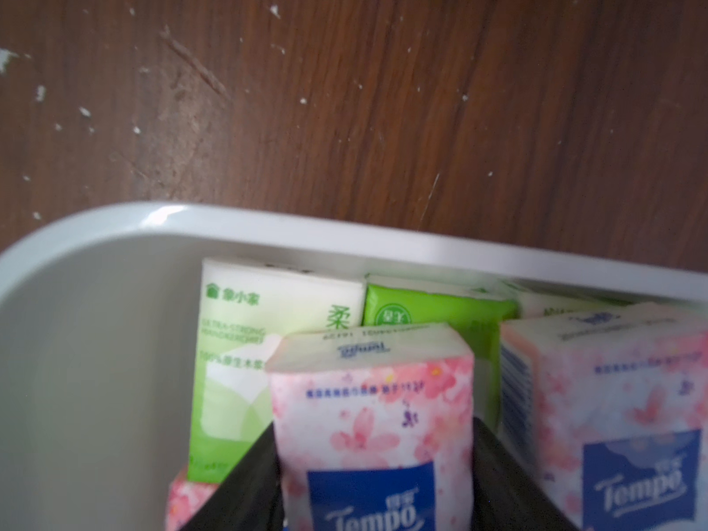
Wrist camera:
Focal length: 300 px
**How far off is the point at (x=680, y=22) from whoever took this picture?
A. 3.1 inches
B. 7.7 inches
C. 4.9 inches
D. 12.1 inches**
C

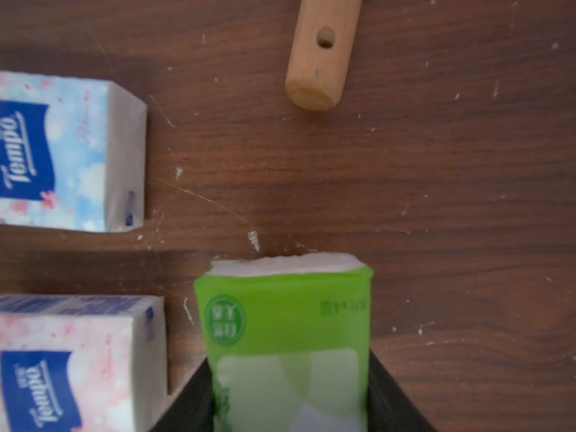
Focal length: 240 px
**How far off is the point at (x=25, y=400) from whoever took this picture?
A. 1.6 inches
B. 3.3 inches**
B

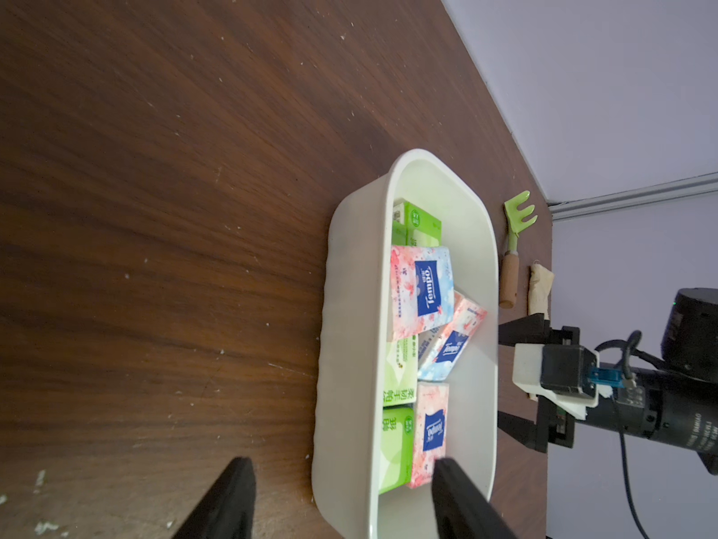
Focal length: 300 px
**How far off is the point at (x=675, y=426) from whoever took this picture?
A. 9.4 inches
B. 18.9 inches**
A

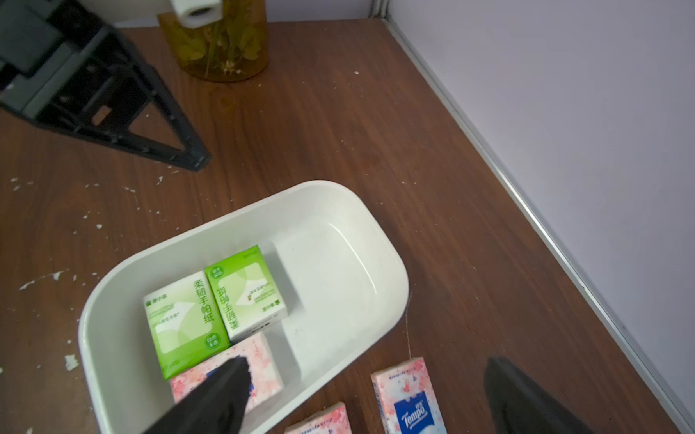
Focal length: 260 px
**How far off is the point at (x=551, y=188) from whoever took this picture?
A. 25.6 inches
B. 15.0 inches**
B

